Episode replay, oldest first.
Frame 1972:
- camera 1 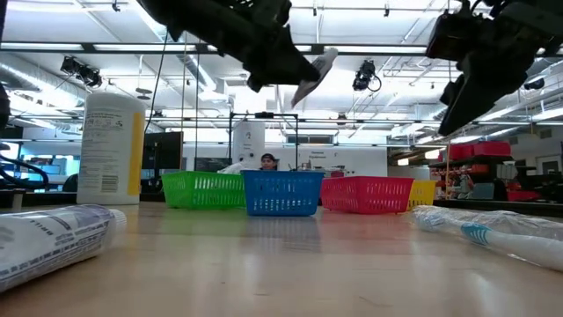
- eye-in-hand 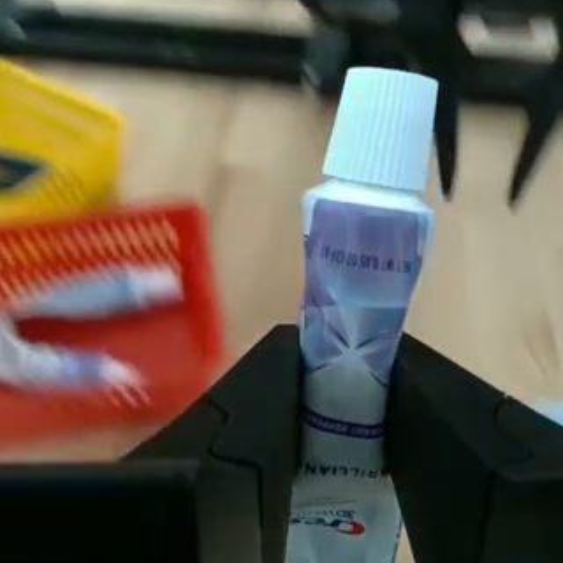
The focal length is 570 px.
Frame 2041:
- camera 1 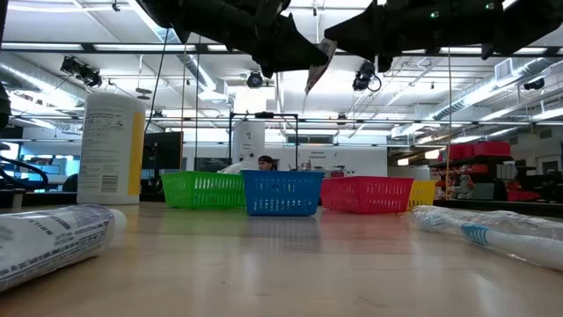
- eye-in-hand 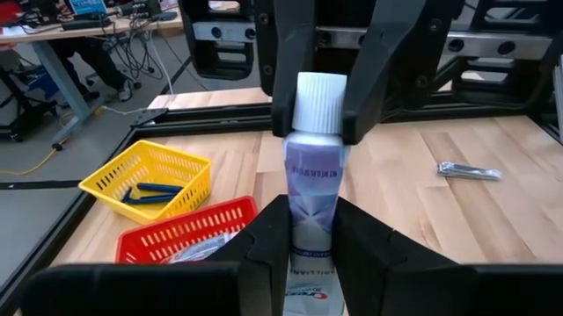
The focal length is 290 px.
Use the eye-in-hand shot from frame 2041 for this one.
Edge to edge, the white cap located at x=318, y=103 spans 14 mm.
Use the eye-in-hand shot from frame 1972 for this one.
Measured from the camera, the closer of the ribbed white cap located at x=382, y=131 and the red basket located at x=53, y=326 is the ribbed white cap.
